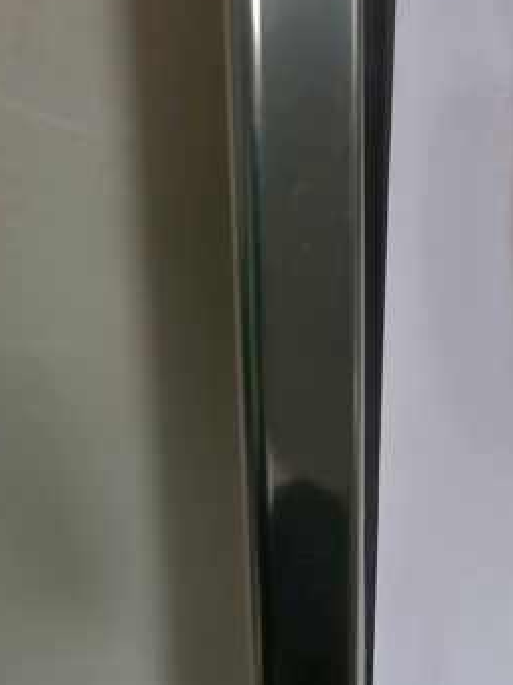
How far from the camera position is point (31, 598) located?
4.43 inches

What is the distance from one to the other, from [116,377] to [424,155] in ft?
0.17

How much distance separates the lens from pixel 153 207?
107mm

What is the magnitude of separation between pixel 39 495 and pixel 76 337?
0.074 feet

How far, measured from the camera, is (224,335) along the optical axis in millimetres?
111

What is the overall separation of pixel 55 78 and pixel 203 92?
1.8cm

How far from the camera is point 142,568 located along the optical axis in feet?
0.38

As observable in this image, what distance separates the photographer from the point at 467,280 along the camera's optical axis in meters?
0.12

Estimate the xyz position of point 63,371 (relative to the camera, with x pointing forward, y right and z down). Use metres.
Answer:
(0.108, -0.025, 0.004)

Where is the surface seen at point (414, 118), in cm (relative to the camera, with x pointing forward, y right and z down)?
(11.3, 2.2, -3.0)

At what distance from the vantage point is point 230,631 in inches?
4.73

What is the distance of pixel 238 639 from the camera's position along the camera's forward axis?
0.396 ft

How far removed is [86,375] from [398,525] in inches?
2.12

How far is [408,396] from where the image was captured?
0.12m

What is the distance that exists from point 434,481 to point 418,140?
5.1 cm

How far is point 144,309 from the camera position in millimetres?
109

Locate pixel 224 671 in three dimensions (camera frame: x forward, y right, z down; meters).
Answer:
(0.121, -0.005, 0.052)
